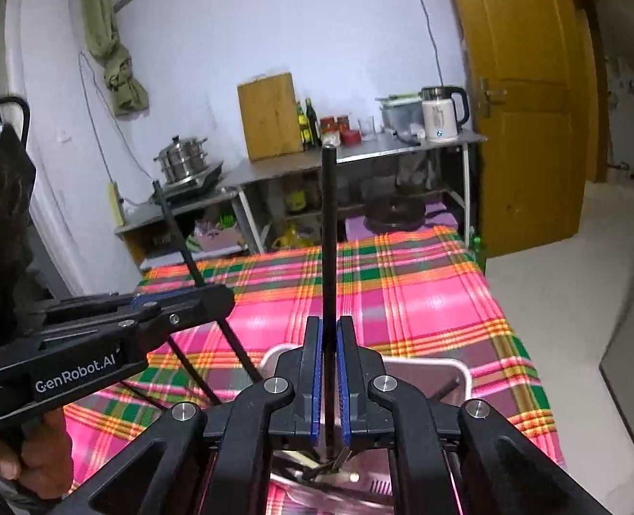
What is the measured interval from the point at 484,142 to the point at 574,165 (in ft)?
2.295

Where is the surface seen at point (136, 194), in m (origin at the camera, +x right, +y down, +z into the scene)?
(-1.051, -0.361, 1.478)

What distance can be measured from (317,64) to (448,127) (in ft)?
2.505

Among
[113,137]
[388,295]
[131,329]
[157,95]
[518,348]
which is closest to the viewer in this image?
[131,329]

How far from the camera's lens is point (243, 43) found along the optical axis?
4.121 feet

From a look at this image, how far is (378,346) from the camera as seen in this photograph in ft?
1.203

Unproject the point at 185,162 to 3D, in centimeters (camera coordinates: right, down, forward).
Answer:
(-63.9, -45.6, 129.8)

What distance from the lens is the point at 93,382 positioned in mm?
68

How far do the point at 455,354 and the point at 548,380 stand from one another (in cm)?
94.1

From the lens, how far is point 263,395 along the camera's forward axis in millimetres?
74

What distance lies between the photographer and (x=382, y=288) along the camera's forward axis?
1.511 ft

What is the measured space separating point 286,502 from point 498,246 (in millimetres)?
1631

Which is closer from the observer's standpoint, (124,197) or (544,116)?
(544,116)

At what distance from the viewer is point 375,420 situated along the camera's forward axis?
69 millimetres

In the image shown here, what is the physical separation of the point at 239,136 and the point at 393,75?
904 mm

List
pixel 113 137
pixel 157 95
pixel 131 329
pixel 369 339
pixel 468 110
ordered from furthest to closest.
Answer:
pixel 157 95 > pixel 113 137 > pixel 468 110 > pixel 369 339 > pixel 131 329

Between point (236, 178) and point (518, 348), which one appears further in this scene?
point (236, 178)

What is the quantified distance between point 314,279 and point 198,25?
1607 mm

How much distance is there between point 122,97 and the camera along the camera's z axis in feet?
4.105

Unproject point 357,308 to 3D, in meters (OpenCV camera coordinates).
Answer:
(0.059, 0.076, 0.437)

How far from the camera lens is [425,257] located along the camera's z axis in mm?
503

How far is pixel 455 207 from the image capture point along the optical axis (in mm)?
1373
